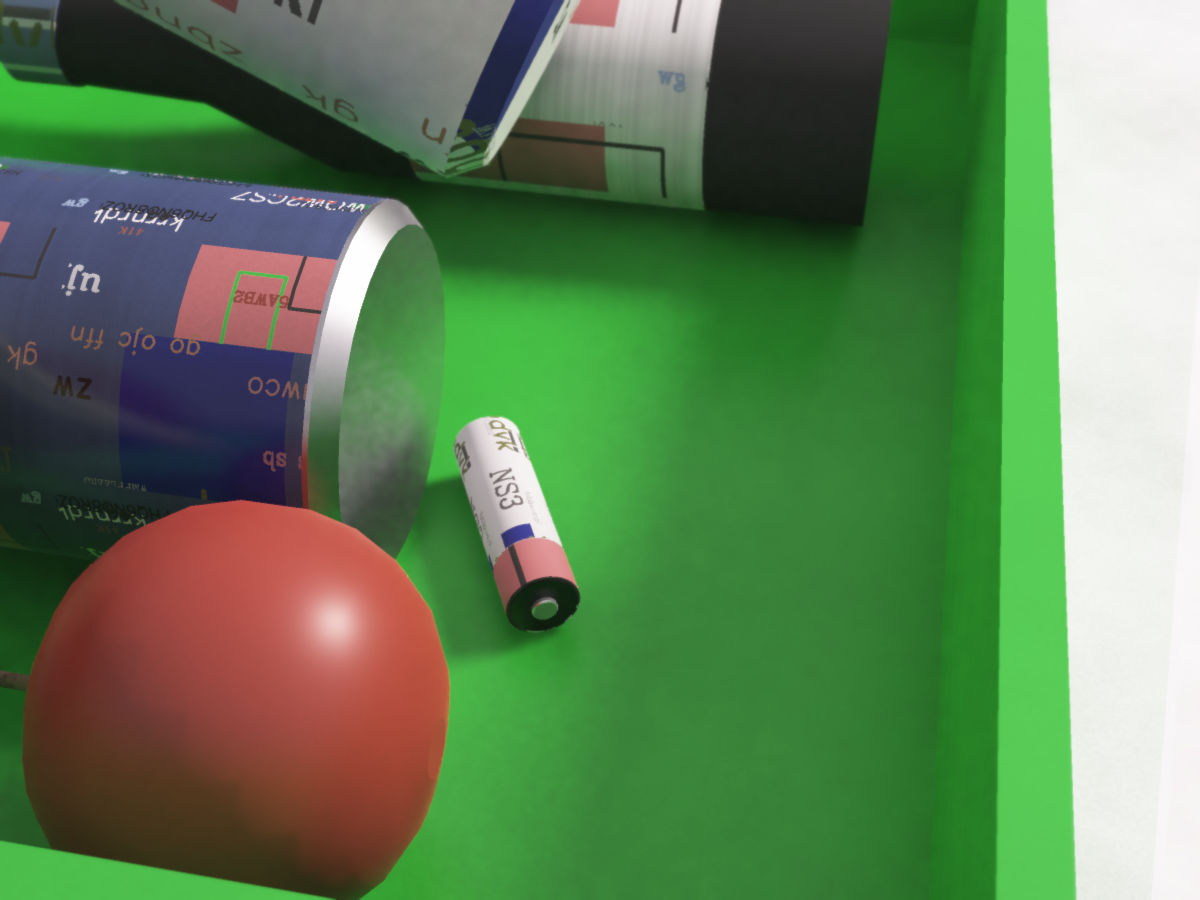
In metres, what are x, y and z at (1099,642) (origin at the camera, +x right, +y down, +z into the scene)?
(0.095, 0.037, 0.311)

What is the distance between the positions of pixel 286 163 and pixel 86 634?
0.244 m

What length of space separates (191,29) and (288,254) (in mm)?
83

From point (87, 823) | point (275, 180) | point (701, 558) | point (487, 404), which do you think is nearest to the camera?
point (87, 823)

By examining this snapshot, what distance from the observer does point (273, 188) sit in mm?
296

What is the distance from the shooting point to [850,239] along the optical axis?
0.416m

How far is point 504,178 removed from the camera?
1.356 ft

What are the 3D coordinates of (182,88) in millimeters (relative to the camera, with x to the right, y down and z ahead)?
(-110, -95, 427)

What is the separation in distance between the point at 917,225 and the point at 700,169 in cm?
6.4

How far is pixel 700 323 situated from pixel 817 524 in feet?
0.243

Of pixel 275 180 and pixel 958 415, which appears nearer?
pixel 958 415

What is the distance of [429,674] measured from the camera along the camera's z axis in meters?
0.240

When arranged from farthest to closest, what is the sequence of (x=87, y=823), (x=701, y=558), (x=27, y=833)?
(x=701, y=558) > (x=27, y=833) > (x=87, y=823)

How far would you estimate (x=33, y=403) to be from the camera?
0.275 m

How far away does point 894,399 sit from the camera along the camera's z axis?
365 mm

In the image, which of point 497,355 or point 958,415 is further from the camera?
point 497,355

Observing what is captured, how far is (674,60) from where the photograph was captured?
0.385 m

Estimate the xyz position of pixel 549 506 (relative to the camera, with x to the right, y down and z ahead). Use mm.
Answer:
(-10, 12, 336)

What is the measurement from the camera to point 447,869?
0.875 ft

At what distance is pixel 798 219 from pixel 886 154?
0.176 feet

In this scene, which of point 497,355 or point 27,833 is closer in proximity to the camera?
point 27,833

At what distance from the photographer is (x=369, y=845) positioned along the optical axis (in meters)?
0.230

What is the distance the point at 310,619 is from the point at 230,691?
1.5 cm
